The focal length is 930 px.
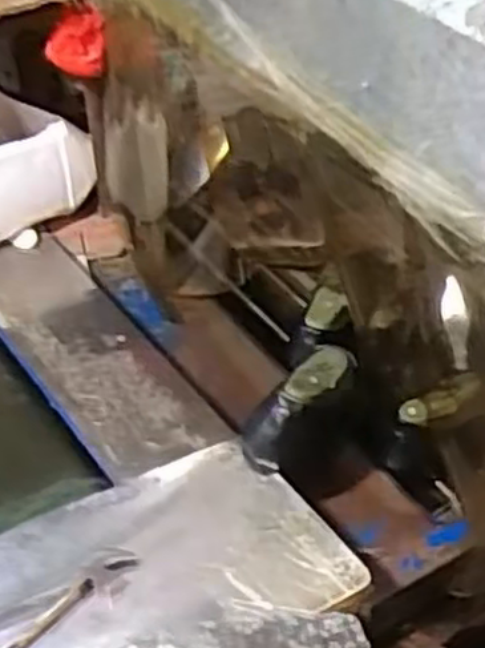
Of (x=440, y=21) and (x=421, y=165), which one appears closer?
(x=440, y=21)

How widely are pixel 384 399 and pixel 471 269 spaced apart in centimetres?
35.4

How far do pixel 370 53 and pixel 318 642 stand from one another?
460mm

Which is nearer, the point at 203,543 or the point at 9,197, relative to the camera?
the point at 203,543

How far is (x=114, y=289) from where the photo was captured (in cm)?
126.0

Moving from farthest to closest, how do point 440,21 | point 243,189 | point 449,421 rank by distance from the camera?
point 243,189, point 449,421, point 440,21

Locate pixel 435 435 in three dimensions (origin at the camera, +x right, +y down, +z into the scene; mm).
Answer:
(210, 121, 992)

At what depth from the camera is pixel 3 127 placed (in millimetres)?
1229

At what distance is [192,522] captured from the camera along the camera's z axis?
84.7 centimetres

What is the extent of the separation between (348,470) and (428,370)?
0.471ft

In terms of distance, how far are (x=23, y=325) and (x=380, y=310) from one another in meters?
0.420

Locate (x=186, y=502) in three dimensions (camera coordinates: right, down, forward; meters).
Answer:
(-0.053, 0.168, 0.869)

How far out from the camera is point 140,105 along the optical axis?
126.1cm

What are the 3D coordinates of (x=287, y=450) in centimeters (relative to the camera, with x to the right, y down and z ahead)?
(5.1, 14.5, 105.3)

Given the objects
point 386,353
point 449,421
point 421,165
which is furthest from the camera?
point 386,353

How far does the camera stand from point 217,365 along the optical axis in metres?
1.140

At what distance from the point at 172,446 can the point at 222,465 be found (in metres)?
0.058

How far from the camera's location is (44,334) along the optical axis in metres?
1.083

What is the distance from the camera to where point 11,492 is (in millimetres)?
917

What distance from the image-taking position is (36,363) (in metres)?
1.048

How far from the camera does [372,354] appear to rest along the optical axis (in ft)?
3.626

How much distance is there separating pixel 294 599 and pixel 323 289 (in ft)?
1.532

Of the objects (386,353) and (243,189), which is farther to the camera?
(243,189)
